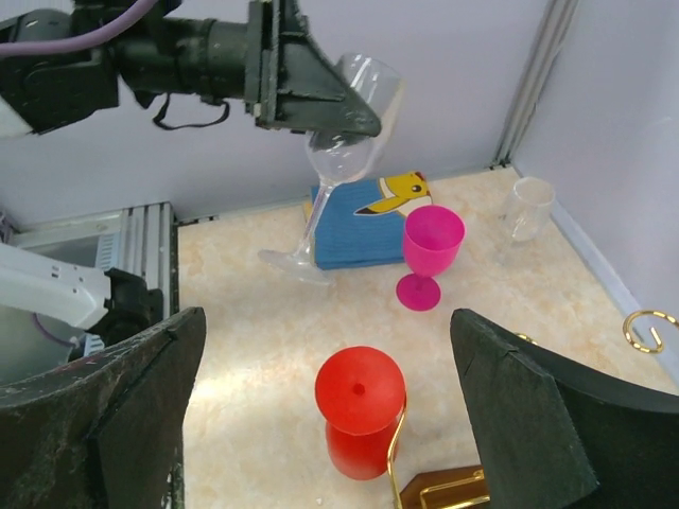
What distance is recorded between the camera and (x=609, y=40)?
63.3cm

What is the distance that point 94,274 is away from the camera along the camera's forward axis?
51.2 cm

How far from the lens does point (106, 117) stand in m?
0.658

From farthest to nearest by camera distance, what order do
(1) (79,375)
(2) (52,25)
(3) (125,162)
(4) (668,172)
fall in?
(3) (125,162) → (4) (668,172) → (2) (52,25) → (1) (79,375)

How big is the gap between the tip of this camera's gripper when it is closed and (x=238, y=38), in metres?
0.249

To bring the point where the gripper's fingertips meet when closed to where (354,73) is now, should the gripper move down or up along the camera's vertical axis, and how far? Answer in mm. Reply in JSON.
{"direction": "up", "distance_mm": 158}

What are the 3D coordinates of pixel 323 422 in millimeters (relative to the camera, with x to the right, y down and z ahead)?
(-22, 227, 571)

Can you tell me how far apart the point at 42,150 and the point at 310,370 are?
1.862 ft

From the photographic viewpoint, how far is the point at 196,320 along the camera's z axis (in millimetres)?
138

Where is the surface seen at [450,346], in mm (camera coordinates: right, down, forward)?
(171, 136, 638)

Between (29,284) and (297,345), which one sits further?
(297,345)

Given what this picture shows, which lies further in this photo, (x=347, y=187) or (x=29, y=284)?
(x=347, y=187)

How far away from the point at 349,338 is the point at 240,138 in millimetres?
408

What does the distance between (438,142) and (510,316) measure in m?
0.398

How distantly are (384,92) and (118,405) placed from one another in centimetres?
28.5

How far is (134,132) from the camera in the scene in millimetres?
690

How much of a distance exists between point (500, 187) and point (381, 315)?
39.7cm

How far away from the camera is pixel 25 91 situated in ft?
0.948

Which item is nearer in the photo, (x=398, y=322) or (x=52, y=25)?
(x=52, y=25)

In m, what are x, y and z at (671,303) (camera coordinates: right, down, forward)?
(0.501, 0.069, 0.620)

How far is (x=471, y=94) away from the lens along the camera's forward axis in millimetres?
797

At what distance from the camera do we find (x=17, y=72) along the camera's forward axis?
28.0 centimetres

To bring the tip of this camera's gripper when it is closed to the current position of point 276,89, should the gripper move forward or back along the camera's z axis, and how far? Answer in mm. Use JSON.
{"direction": "forward", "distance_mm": 137}

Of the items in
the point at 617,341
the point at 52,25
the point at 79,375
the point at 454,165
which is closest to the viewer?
the point at 79,375

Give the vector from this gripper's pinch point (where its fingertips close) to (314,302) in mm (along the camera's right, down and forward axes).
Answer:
(-37, 53, 537)

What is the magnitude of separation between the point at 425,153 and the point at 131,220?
2.003 ft

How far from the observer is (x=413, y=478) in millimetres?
527
